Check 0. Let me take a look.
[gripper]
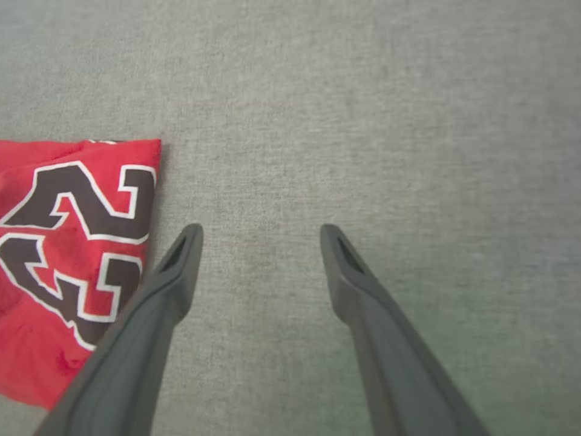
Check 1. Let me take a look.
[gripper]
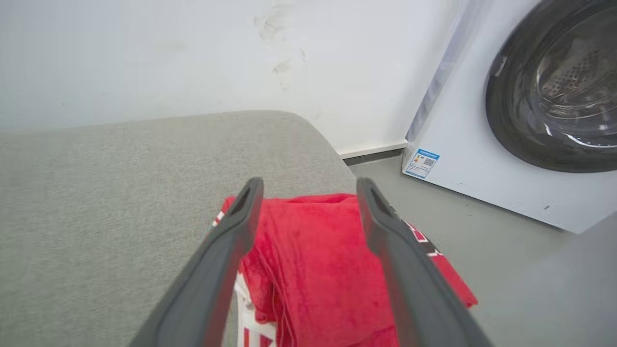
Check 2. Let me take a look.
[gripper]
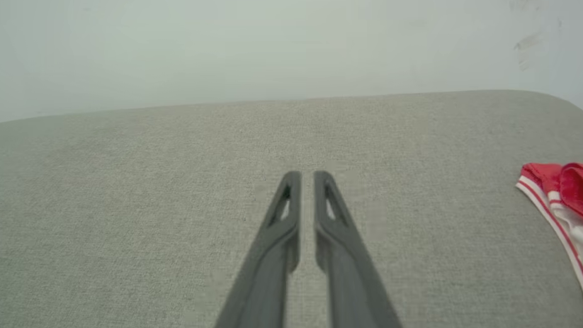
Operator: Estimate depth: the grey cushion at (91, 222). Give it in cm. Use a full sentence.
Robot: Seen from the camera, the grey cushion at (91, 222) lies at a depth of 30.7 cm.
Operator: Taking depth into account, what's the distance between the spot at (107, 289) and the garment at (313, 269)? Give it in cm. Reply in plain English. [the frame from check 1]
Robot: Straight-line distance, the spot at (107, 289) to the garment at (313, 269): 15.9 cm.
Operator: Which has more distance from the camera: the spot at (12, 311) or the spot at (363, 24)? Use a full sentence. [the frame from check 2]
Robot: Seen from the camera, of the spot at (363, 24) and the spot at (12, 311) the further one is the spot at (363, 24).
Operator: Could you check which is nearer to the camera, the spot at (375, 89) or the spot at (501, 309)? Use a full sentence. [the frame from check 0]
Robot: When the spot at (375, 89) and the spot at (501, 309) are compared by distance to the camera, the closer is the spot at (501, 309).
